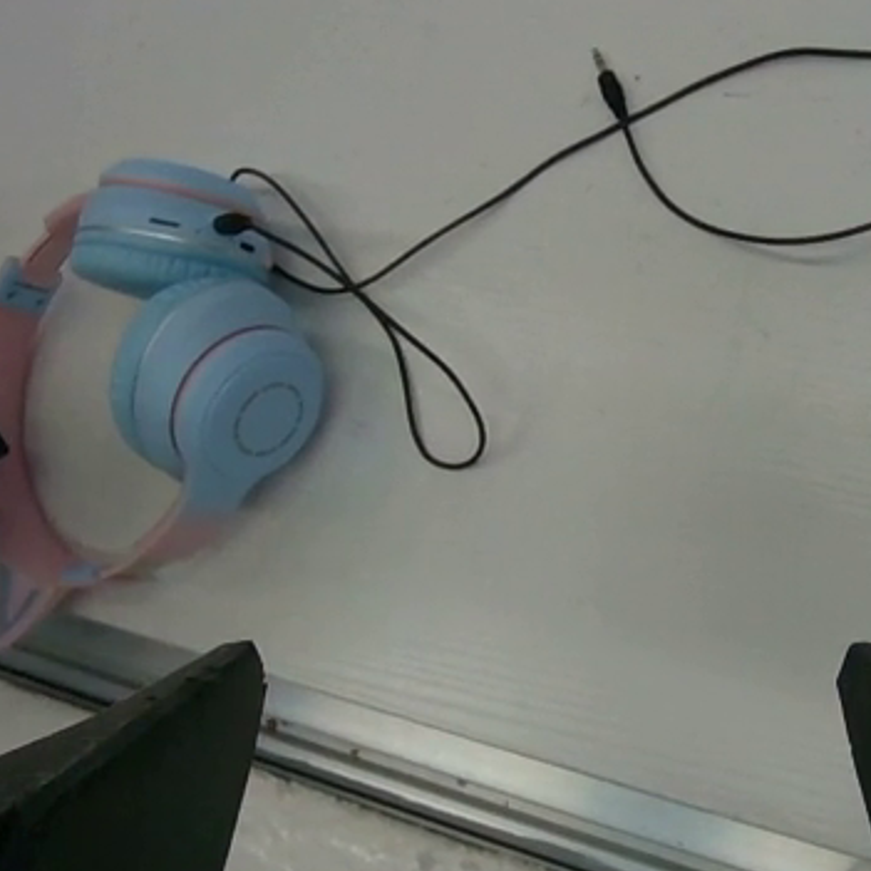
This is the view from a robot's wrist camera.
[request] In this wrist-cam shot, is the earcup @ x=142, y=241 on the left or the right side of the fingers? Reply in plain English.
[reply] Compared with the jaws, the earcup @ x=142, y=241 is off to the left.
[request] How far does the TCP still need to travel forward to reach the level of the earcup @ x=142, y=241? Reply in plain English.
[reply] Depth-wise, along the approach, the earcup @ x=142, y=241 lies in front of the fingers by 10.1 inches.
